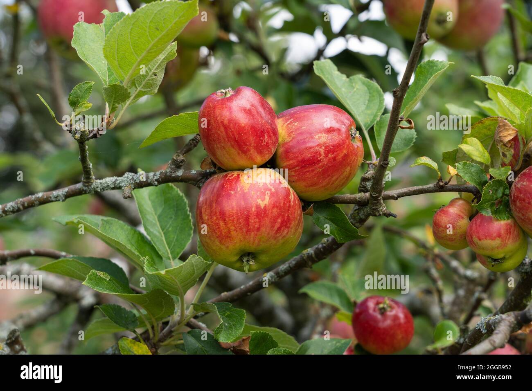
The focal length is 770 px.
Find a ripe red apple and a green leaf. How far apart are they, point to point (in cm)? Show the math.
Ripe red apple: pixel (248, 219), depth ≈ 47.1 cm
Green leaf: pixel (116, 237), depth ≈ 55.3 cm
Gap in the image plane ≈ 9.8 cm
Depth gap = 55.3 - 47.1 = 8.2 cm
Straight-line distance = sqrt(gap in the image plane^2 + depth gap^2) = sqrt(9.8^2 + 8.2^2) = 12.8 cm
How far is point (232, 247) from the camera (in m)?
0.48
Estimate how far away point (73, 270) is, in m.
0.55
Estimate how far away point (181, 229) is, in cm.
59.2
